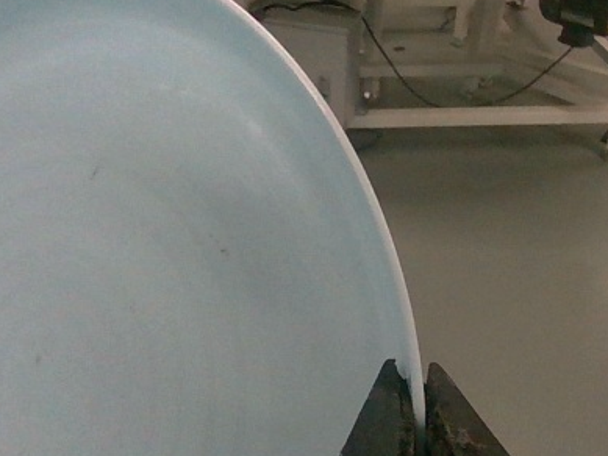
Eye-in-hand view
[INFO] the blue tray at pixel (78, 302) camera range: 14.2 centimetres
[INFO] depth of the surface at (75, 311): 14.2 centimetres
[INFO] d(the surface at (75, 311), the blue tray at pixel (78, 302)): 0.2 centimetres
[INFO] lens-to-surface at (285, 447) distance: 11.5 centimetres
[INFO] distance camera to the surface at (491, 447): 7.5 centimetres
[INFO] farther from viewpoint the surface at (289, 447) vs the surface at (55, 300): the surface at (55, 300)
